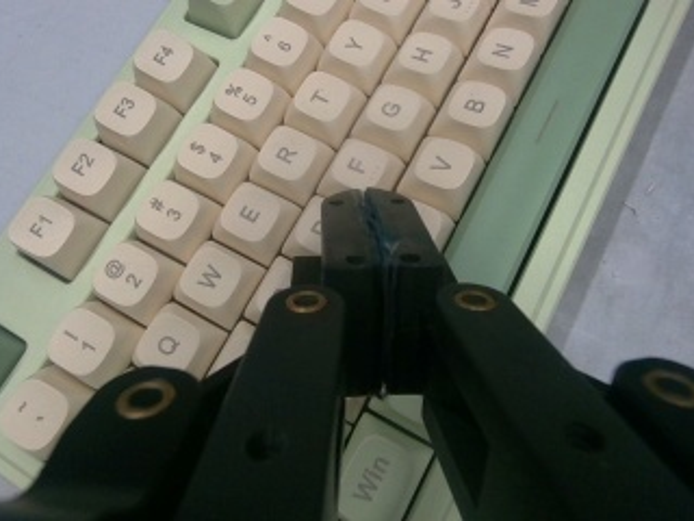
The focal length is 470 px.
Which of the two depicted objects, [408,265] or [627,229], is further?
[627,229]

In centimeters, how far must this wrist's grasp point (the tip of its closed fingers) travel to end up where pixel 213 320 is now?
4.1

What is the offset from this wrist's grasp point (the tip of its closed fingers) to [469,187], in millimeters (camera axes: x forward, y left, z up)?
(11, -28, 14)

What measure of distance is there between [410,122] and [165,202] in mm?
66

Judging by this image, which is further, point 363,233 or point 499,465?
point 363,233

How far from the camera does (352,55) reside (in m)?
0.130

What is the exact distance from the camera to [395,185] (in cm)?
12.4

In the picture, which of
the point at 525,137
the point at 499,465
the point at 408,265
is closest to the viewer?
the point at 499,465

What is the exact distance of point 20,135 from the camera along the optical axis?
17.9 cm

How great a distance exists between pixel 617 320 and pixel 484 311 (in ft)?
0.246

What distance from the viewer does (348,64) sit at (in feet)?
0.424

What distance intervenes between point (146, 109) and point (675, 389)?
0.131 meters

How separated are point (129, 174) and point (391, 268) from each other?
0.275 ft

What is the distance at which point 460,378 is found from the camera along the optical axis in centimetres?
7.0

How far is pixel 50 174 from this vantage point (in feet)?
0.419

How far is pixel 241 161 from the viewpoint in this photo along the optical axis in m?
0.125

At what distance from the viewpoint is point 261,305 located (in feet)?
0.371

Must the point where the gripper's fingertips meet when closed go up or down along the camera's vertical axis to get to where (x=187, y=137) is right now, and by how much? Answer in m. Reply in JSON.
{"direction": "up", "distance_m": 0.028}

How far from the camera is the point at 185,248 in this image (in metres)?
0.119

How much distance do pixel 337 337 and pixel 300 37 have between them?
0.317 feet

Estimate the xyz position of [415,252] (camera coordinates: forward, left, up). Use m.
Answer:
(0.085, -0.012, 0.001)

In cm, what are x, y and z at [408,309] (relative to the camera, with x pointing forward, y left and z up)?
(8.3, -1.1, -0.9)

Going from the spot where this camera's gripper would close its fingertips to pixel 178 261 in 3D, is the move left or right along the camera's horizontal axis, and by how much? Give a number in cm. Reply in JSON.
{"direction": "left", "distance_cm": 4.6}

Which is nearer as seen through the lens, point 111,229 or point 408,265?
point 408,265

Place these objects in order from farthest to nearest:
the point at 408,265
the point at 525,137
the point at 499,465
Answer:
the point at 525,137 → the point at 408,265 → the point at 499,465

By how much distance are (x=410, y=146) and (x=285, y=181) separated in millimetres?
34

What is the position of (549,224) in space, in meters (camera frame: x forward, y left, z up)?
(0.118, -0.050, 0.009)
